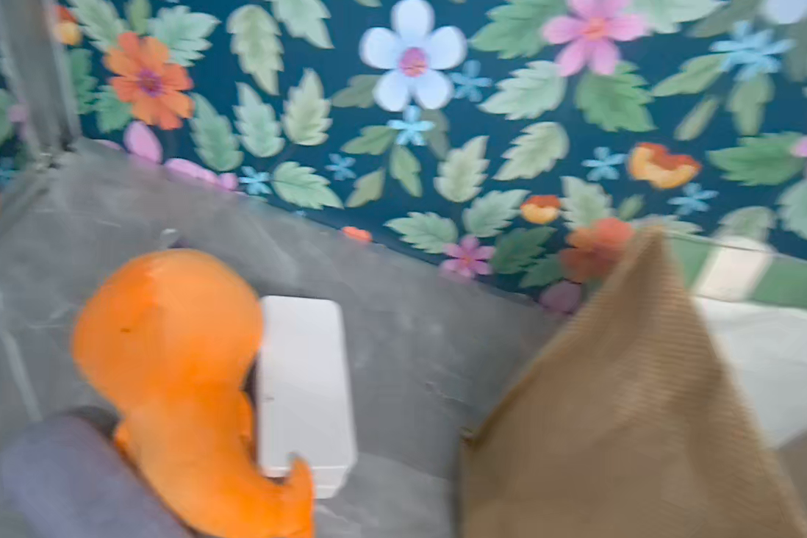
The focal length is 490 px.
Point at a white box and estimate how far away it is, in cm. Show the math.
Pixel: (308, 384)
Endpoints: (300, 297), (307, 463)
Size in the image = sqrt((307 - 300)^2 + (463 - 297)^2) = 166 px
Actual size: about 12.9 cm
Distance = focal length * actual size / size in the image = 490 * 12.9 / 166 = 38.1 cm
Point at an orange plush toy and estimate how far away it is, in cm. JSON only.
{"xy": [176, 375], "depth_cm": 31.5}
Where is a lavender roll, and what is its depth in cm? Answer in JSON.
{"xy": [108, 528], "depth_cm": 28.9}
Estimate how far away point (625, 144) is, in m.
0.46
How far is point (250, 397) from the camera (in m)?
0.37
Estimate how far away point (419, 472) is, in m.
0.41
